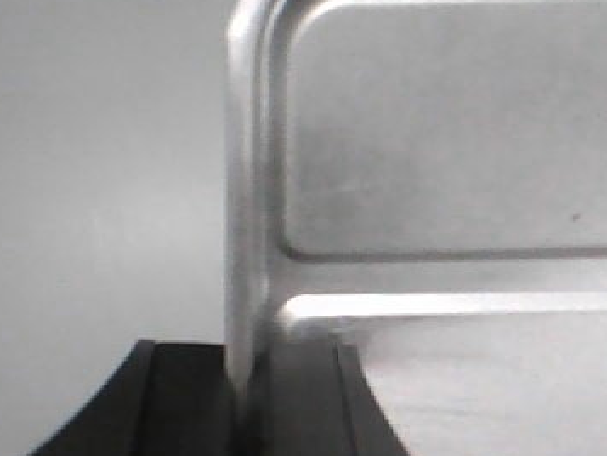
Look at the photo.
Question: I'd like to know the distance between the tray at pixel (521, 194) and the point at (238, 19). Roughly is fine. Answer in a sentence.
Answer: The distance separating the tray at pixel (521, 194) and the point at (238, 19) is roughly 5 cm.

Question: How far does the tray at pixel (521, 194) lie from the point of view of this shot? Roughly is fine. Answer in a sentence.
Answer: The camera sees the tray at pixel (521, 194) at a depth of 14 cm.

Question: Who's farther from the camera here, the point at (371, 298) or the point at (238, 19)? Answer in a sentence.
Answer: As for the point at (371, 298) and the point at (238, 19), the farther away is the point at (371, 298).

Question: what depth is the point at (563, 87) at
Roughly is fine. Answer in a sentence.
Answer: The distance between the lens and the point at (563, 87) is 14 cm.

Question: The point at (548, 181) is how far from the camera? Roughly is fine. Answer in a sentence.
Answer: Along the camera's viewing axis, the point at (548, 181) is 14 cm out.

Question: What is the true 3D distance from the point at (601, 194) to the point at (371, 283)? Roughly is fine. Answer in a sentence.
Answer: The real-world distance between the point at (601, 194) and the point at (371, 283) is approximately 4 cm.

